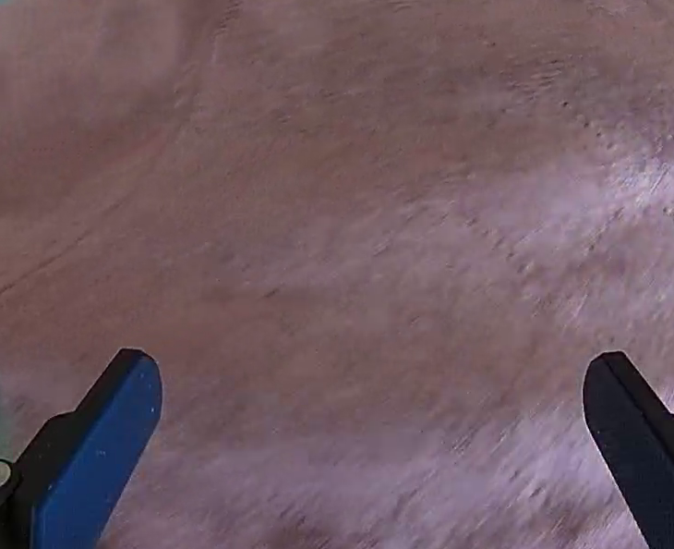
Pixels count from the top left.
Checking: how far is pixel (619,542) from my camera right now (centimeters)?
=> 15.1
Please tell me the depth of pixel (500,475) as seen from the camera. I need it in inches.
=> 6.3
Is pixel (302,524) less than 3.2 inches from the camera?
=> No
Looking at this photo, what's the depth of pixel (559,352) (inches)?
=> 6.6
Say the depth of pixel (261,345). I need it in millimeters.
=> 167
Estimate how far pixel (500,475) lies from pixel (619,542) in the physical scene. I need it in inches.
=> 1.9
